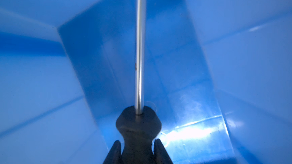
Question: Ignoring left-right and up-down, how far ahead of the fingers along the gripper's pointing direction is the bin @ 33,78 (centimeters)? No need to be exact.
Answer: 2

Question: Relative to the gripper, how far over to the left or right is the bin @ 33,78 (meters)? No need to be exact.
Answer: 0.08 to the left

